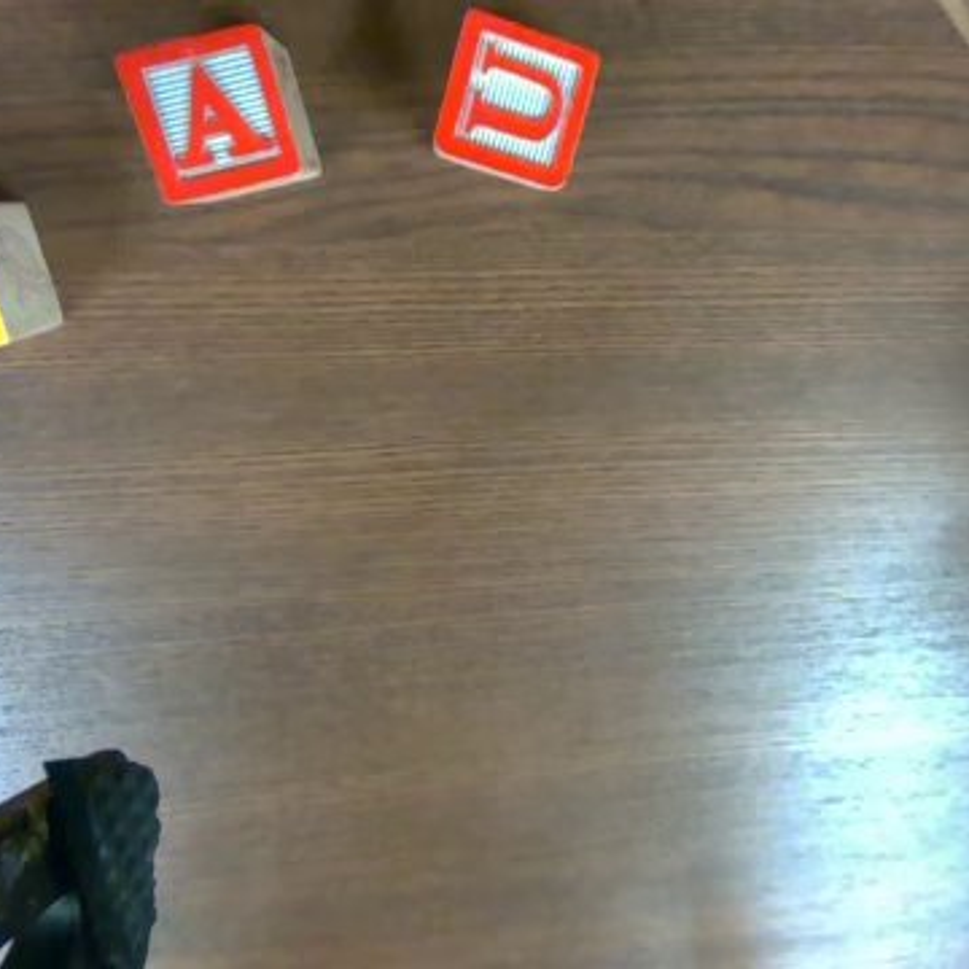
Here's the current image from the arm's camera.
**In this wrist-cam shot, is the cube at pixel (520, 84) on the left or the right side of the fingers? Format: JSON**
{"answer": "left"}

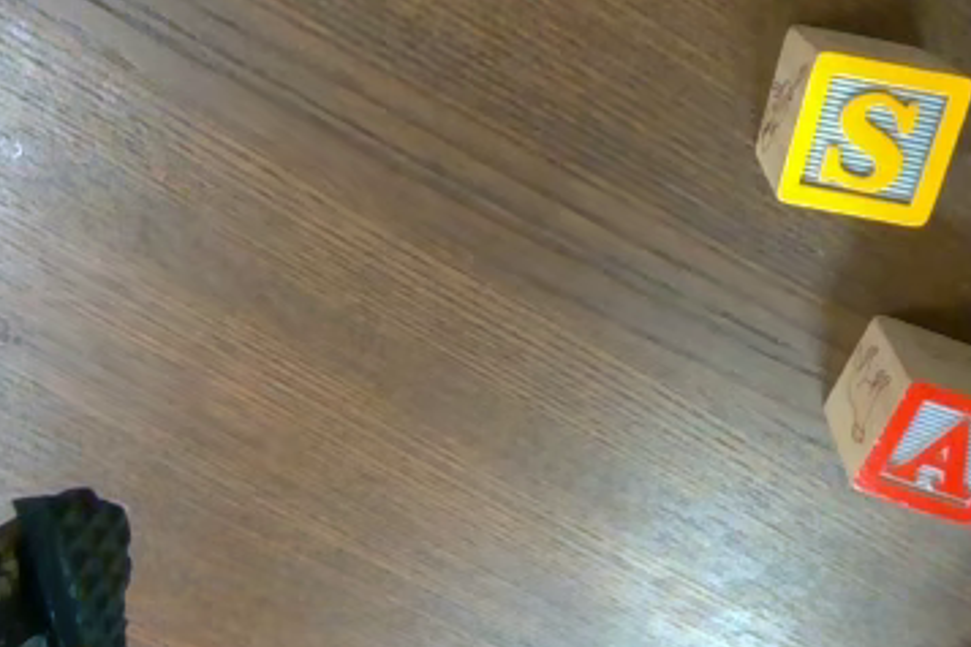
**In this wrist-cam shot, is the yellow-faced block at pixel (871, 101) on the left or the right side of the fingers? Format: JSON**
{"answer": "right"}

